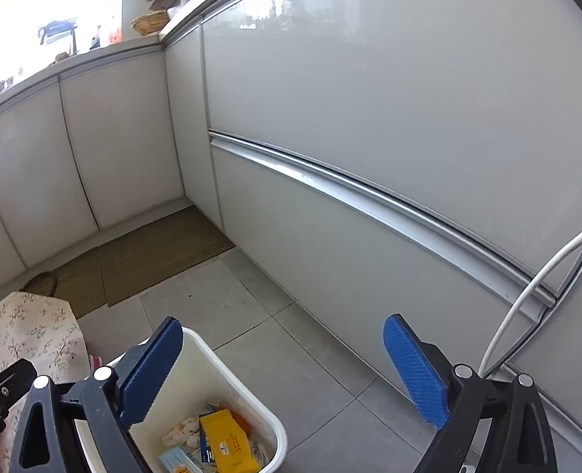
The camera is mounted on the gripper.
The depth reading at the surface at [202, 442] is 31 cm.
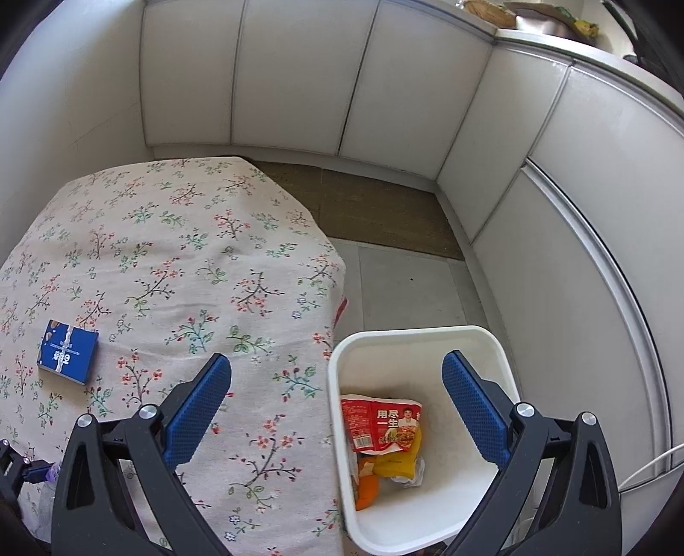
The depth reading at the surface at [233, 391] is 19 cm.
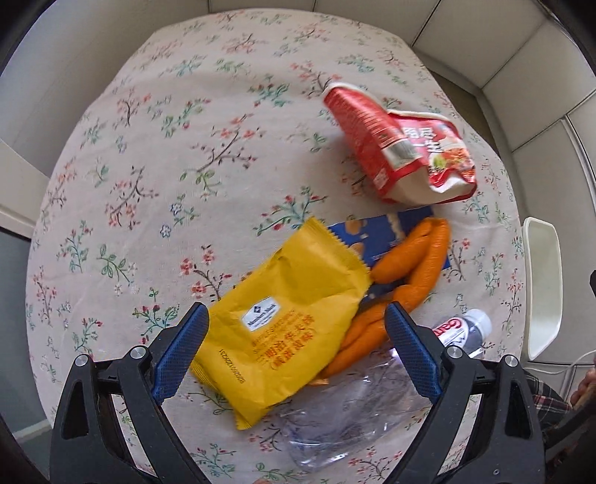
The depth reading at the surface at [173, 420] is 12 cm.
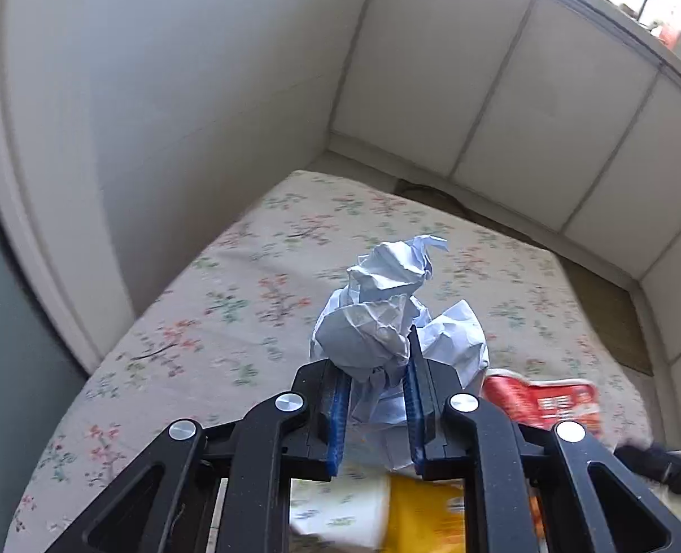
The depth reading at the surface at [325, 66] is 74 cm.
